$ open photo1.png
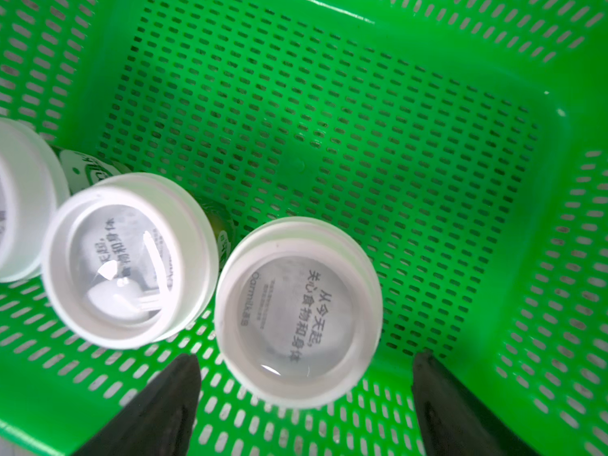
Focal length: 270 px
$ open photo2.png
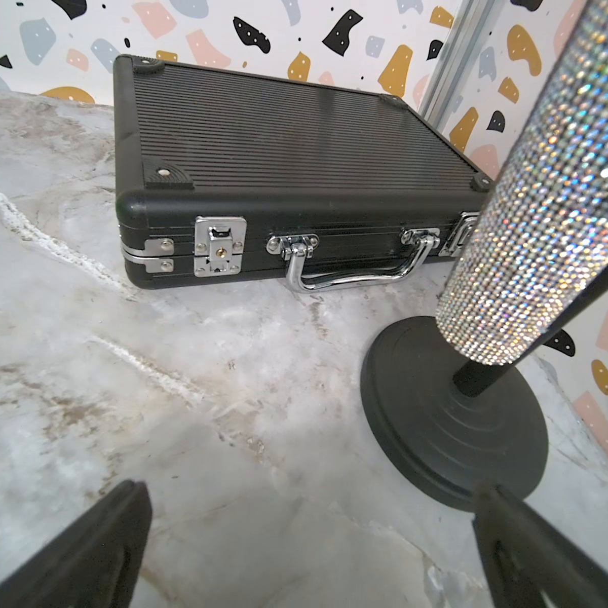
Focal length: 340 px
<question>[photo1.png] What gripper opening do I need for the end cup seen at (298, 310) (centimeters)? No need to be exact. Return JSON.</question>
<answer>{"answer_cm": 7}</answer>
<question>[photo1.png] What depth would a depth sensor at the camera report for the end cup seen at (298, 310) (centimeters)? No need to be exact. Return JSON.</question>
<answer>{"answer_cm": 11}</answer>
